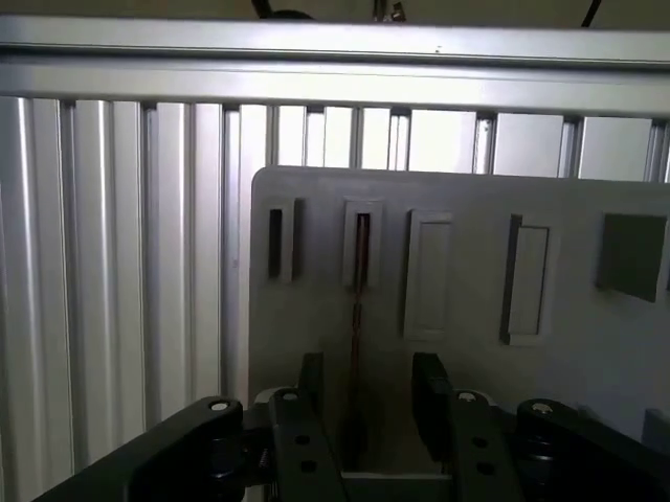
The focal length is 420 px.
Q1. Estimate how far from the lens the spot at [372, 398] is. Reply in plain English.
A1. Depth: 7.8 inches.

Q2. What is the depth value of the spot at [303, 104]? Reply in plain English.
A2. Around 7.5 inches.

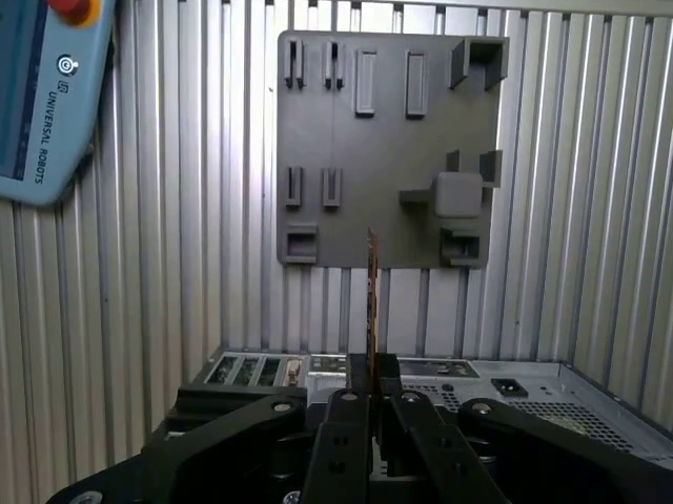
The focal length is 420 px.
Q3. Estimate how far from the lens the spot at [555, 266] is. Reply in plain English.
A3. Depth: 16.2 inches.

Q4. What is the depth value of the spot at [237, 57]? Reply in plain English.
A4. Around 15.0 inches.

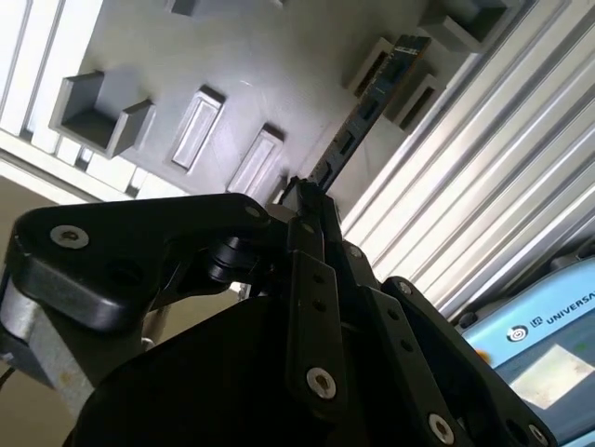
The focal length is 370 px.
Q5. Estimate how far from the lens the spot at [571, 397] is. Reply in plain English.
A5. Depth: 13.6 inches.

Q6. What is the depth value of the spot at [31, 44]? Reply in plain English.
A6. Around 9.1 inches.

